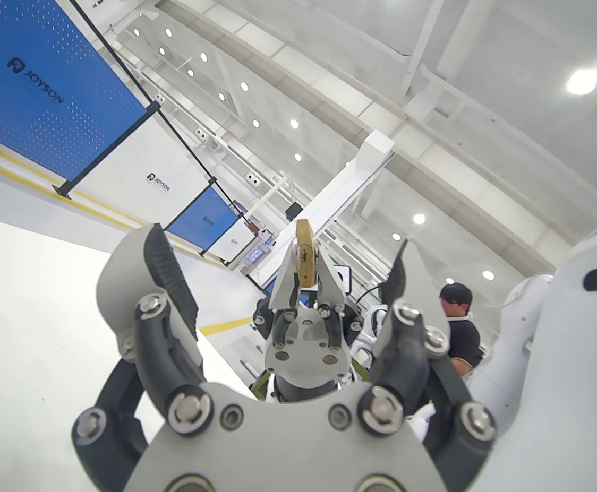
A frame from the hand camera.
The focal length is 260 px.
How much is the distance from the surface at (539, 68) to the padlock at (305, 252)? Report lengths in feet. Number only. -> 17.2
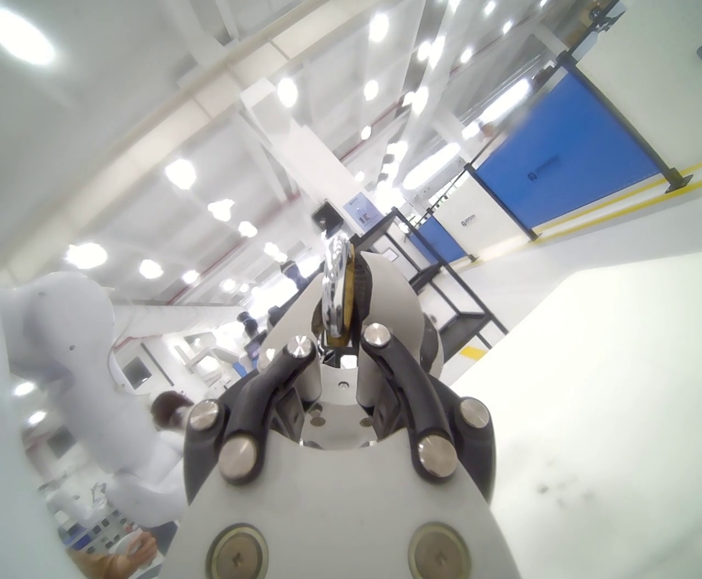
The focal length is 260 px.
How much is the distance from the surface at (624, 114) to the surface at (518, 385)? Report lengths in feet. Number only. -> 7.3
